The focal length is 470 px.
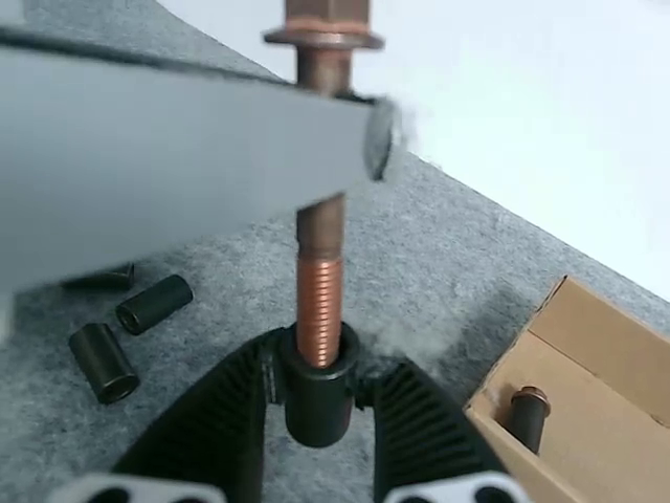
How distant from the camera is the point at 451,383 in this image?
0.274 meters

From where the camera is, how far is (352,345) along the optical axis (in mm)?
109

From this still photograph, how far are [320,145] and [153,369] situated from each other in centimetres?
19.1

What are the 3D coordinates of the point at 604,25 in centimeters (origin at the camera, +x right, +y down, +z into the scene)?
(20.5, -18.0, 37.6)

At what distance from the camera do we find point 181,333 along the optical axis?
0.805 ft

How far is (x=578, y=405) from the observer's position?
0.289 meters

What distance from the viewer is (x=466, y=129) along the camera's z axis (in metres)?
0.465

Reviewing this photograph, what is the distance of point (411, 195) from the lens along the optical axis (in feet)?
1.428

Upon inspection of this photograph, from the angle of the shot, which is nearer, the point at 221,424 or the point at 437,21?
the point at 221,424

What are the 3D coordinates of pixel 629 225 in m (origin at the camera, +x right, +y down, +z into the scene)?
(0.250, -0.023, 0.420)

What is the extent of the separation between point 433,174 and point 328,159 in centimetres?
42.3

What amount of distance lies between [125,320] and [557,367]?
26.3 cm

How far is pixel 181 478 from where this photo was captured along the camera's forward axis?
7.5 centimetres

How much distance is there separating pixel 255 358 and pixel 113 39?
1.718ft

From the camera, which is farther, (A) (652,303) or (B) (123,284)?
(A) (652,303)

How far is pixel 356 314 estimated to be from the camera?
0.293m

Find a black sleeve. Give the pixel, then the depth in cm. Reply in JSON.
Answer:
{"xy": [317, 401], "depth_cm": 10.8}

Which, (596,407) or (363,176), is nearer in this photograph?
(363,176)
